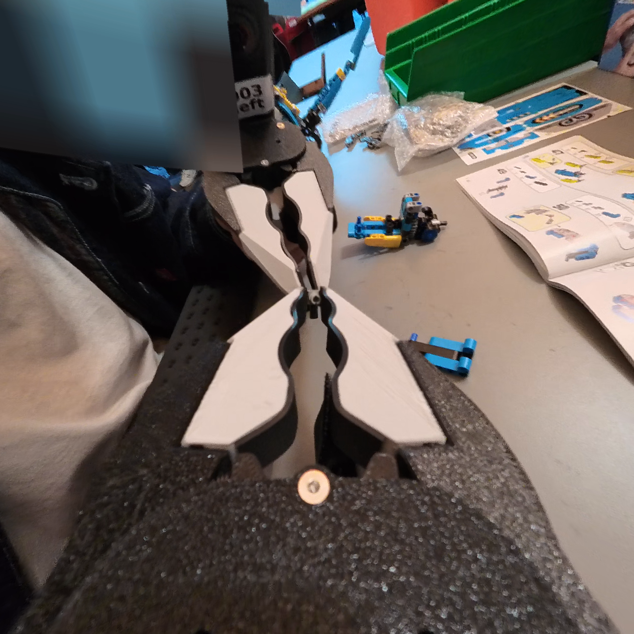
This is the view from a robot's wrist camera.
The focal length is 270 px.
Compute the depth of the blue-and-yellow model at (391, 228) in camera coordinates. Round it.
about 28 centimeters

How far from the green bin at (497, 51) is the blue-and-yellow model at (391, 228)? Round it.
about 34 centimeters

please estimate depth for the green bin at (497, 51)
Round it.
about 37 centimeters

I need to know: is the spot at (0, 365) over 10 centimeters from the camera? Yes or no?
yes

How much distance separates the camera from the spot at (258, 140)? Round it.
about 20 centimeters

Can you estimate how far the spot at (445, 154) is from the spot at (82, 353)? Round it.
about 48 centimeters

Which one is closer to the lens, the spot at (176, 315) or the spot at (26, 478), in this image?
the spot at (26, 478)

